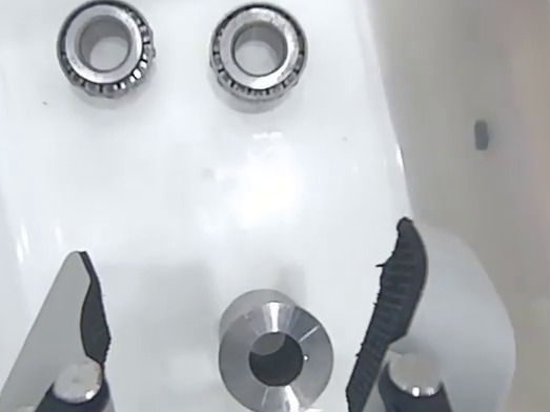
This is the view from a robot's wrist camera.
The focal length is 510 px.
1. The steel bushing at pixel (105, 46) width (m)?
0.038 m
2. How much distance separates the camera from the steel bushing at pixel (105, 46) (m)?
0.200 m
